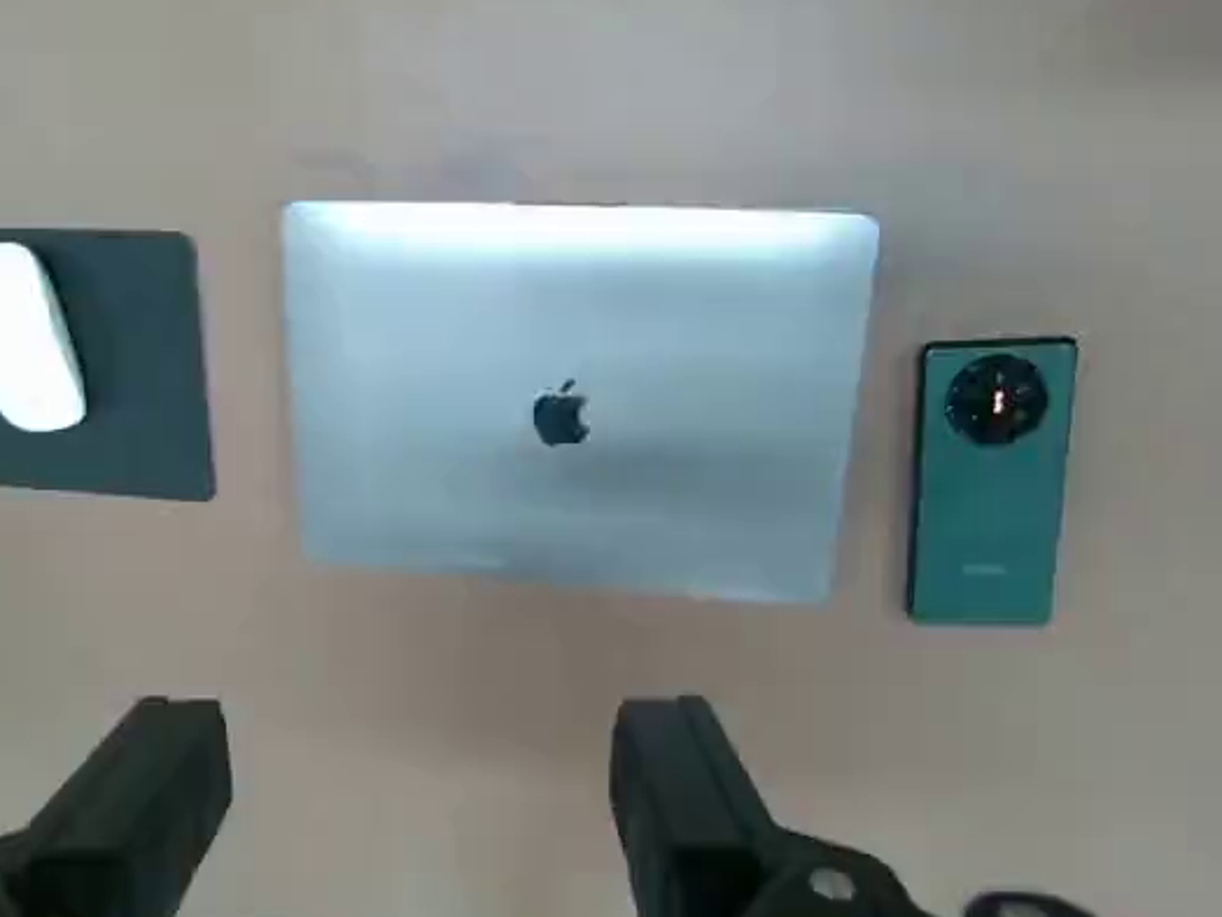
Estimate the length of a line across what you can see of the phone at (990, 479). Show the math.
Physical size ≈ 7.5 cm
Edge pixels: (915, 475), (1064, 484)
Apparent size = √((1064 − 915)² + (484 − 475)²) = 149 px
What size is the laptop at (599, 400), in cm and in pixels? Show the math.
Physical size ≈ 31.1 cm
Edge pixels: (291, 390), (855, 409)
Apparent size = √((855 − 291)² + (409 − 390)²) = 564 px
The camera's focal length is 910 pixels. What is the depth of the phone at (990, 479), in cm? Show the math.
Distance = focal length × physical size ÷ apparent size = 910 × 7.5 ÷ 149 = 45.8 cm
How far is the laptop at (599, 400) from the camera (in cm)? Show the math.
Distance = focal length × physical size ÷ apparent size = 910 × 31.1 ÷ 564 = 50.2 cm
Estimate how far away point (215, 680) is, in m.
0.600
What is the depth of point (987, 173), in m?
0.439
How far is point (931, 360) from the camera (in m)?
0.462
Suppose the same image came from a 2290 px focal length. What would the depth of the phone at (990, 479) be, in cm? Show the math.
Distance = focal length × physical size ÷ apparent size = 2290 × 7.5 ÷ 149 = 115.3 cm
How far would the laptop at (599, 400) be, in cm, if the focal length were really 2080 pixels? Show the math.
Distance = focal length × physical size ÷ apparent size = 2080 × 31.1 ÷ 564 = 114.7 cm
